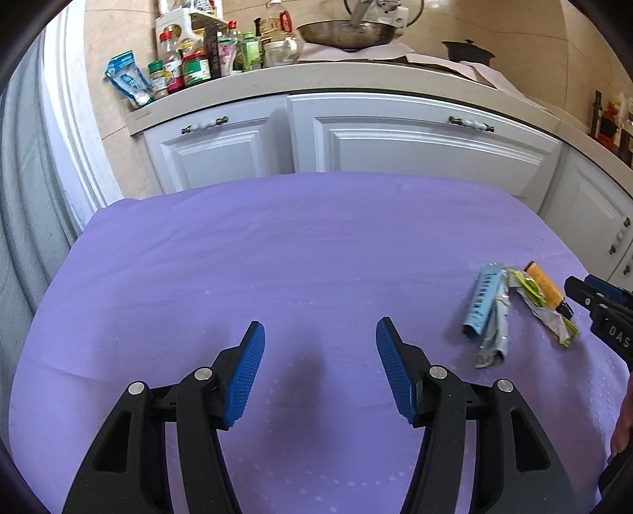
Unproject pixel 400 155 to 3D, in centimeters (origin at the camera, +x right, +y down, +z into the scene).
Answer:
(17.5, -24.0, 46.9)

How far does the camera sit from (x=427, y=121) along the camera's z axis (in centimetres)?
40.7

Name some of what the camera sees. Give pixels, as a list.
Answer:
- pan (344, 31)
- dark pot (468, 49)

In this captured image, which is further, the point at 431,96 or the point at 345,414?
the point at 431,96

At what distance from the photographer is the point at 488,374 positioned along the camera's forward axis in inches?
4.94

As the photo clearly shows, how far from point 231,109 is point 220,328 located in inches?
18.85

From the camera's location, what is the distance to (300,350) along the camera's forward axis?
15.3cm

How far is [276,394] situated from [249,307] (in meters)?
0.072

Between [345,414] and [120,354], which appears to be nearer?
[345,414]

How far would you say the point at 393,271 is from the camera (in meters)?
0.197

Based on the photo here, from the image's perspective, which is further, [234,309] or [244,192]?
[244,192]

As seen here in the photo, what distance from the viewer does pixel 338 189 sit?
291 millimetres

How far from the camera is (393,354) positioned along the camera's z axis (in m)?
0.091

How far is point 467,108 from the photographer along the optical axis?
37.3 centimetres

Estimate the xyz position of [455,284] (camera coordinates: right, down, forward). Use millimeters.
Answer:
(116, 16, 183)

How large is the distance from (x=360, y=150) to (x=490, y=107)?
1.189 ft

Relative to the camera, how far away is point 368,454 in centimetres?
10.3

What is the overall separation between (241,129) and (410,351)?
1.804ft
